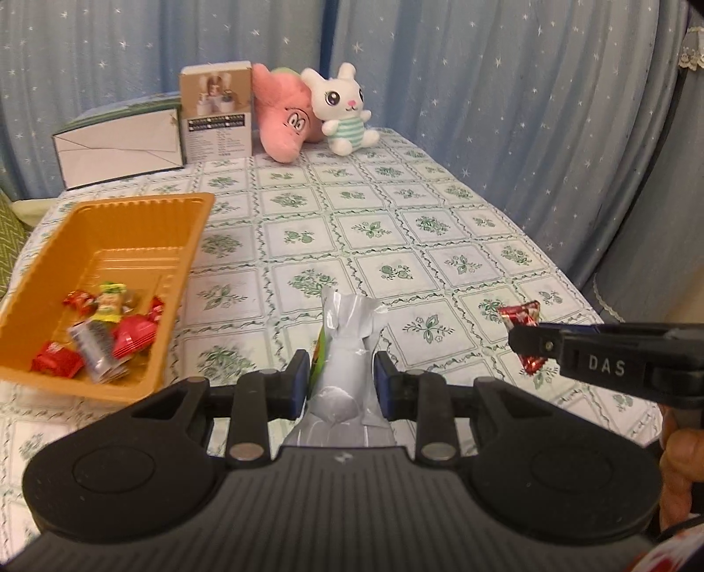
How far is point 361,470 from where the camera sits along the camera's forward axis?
56 millimetres

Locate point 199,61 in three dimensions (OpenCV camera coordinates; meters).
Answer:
(-0.380, -0.574, 0.671)

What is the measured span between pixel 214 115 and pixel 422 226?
42.0 centimetres

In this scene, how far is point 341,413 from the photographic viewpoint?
0.11m

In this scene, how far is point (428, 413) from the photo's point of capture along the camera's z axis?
7.6 centimetres

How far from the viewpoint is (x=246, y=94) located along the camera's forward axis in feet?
1.69

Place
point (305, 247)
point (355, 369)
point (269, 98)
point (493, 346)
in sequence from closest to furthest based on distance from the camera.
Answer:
point (355, 369), point (493, 346), point (305, 247), point (269, 98)

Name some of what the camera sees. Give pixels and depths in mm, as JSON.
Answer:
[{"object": "flat white box", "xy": [119, 147], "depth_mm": 467}, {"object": "pink plush", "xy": [284, 126], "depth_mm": 563}, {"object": "red packet", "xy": [522, 313], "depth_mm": 200}, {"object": "orange tray", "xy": [144, 211], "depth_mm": 351}, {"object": "silver snack packet", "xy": [350, 348], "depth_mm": 147}, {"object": "brown carton", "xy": [216, 114], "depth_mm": 518}]

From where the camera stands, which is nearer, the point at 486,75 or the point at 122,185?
the point at 122,185

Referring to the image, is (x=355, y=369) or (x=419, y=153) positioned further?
(x=419, y=153)

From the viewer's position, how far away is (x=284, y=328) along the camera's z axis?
0.31m

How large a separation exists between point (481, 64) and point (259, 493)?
1.01 m

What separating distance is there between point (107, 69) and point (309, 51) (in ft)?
1.96

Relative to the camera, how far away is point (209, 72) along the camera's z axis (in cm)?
46.1

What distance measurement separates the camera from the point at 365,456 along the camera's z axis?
0.06 metres

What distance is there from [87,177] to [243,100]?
0.34 metres

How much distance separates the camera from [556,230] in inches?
41.68

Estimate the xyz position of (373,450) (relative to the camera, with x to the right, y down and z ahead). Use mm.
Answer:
(6, 36, 62)
